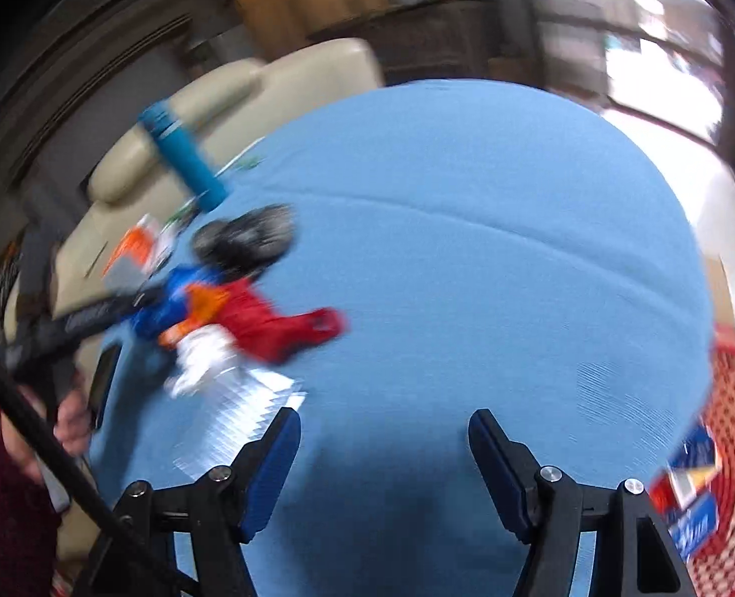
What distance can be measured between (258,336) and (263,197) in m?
0.285

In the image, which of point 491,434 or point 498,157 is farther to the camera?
point 498,157

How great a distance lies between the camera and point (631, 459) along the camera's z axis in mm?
92

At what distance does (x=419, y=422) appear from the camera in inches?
5.94

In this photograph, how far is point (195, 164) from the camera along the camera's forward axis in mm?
424

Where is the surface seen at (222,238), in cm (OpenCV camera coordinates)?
(-14.4, -6.2, 28.0)

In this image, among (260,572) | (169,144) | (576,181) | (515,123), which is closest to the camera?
(260,572)

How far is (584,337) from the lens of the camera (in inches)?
5.54

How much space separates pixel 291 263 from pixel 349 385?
0.467 feet

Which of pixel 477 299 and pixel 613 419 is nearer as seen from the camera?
pixel 613 419

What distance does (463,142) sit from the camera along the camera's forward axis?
31.1cm

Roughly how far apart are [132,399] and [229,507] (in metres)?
0.324

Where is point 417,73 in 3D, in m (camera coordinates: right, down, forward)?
(0.325, -1.611, 1.740)

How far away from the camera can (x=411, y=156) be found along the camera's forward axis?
0.325 meters

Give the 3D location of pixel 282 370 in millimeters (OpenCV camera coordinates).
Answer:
(-60, 50, 208)

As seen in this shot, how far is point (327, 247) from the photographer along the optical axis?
27.2 cm

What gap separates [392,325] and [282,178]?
0.335 metres

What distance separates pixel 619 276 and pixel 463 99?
1.308 feet

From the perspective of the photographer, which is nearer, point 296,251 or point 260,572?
point 260,572

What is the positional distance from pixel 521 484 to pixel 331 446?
11.9 cm

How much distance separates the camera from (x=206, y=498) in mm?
60

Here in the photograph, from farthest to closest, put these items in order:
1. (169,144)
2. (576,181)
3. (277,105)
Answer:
(277,105) > (169,144) > (576,181)

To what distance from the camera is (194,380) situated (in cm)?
17.5
